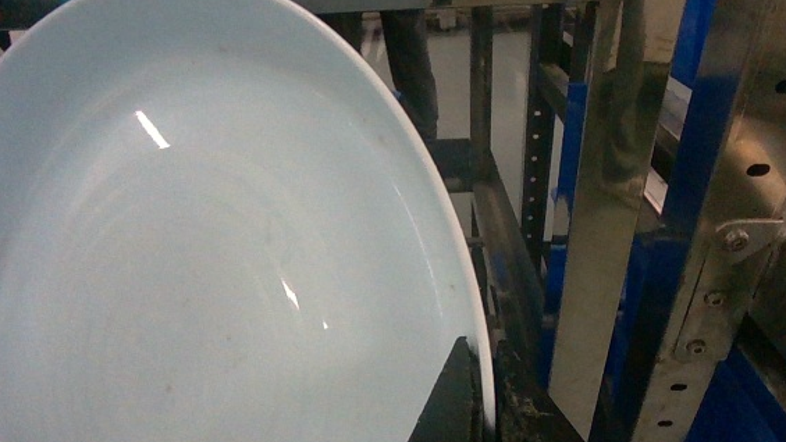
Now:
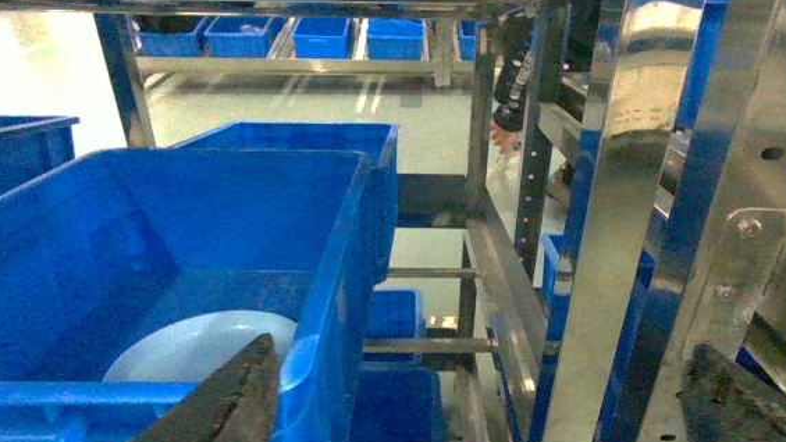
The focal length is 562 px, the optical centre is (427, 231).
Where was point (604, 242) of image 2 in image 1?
[588, 267]
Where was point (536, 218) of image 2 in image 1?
[542, 178]
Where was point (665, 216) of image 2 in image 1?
[658, 208]
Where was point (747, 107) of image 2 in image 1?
[731, 128]
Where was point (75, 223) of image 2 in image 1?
hidden
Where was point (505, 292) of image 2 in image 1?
[510, 263]
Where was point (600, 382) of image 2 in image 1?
[592, 387]
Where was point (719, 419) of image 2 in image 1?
on the gripper
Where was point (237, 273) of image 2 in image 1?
hidden
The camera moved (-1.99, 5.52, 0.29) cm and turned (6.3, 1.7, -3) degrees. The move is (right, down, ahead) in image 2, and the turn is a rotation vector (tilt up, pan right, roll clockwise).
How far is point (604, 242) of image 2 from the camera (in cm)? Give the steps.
Match in image 1: (588, 267)
Lens distortion: small
Corrected for the turn = (588, 267) rotated by (-6.3, -1.7, 3) degrees = (568, 337)
Parallax in y = 337 - 242 = 95 px
Pixels from centre = 337 - 231 = 106 px
Depth = (focal length * move down - pixels from centre * move ahead) / parallax = (562 * 5.52 - 106 * 0.29) / 95 = (3102.24 - 30.74) / 95 = 3071.5 / 95 = 32.3 cm
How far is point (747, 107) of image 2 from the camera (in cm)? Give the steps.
Match in image 1: (731, 128)
Lens distortion: small
Corrected for the turn = (731, 128) rotated by (-6.3, -1.7, 3) degrees = (709, 207)
Parallax in y = 207 - 107 = 100 px
Pixels from centre = 207 - 231 = -24 px
Depth = (focal length * move down - pixels from centre * move ahead) / parallax = (562 * 5.52 - (-24) * 0.29) / 100 = (3102.24 - (-6.96)) / 100 = 3109.2 / 100 = 31.1 cm
